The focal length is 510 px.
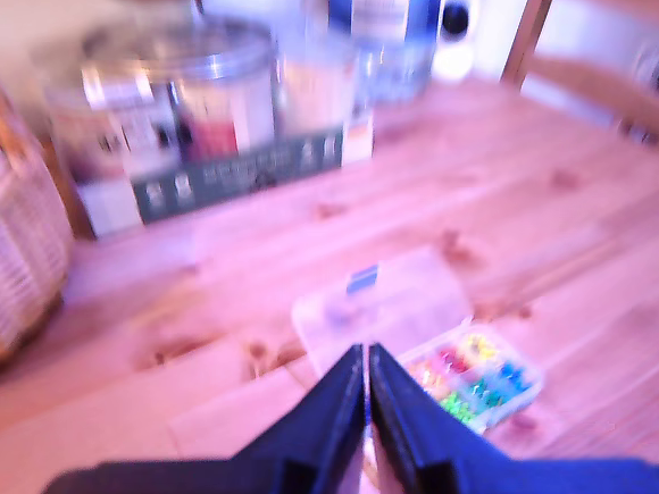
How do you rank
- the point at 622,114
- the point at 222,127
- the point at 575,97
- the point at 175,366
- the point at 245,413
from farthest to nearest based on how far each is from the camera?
the point at 575,97
the point at 622,114
the point at 222,127
the point at 175,366
the point at 245,413

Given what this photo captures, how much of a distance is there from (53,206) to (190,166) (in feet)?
0.429

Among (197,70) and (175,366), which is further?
(197,70)

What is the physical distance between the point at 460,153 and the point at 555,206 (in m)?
0.136

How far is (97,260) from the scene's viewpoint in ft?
1.506

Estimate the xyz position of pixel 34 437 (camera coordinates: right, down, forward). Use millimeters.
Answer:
(-181, 118, 324)

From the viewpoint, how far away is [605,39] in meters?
0.714

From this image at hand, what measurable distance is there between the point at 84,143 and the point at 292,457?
427 millimetres

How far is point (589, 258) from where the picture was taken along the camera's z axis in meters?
0.455

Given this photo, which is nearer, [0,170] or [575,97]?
[0,170]

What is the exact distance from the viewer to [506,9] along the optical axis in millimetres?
804

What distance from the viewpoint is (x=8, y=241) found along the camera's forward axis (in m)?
0.329

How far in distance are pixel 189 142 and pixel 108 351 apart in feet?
0.657

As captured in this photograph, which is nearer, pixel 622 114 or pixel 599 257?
pixel 599 257

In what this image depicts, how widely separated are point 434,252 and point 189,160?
0.242m

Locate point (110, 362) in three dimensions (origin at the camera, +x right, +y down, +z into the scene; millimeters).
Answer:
(-154, 82, 370)

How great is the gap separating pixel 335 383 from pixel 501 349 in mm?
282

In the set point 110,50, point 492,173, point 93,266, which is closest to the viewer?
point 93,266

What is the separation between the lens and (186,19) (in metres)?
0.615

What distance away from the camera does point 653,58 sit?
2.203 ft

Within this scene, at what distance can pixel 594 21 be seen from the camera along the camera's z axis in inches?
28.18

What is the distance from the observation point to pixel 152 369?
0.365 metres

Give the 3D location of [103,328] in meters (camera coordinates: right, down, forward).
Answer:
(-0.170, 0.062, 0.396)
